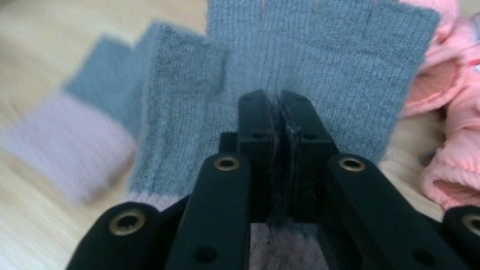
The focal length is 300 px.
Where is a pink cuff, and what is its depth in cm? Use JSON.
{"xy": [65, 139], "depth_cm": 19.1}
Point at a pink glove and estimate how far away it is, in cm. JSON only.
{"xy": [479, 173], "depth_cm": 14.9}
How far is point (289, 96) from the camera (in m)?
0.10
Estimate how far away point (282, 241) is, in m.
0.09
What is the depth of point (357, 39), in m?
0.11
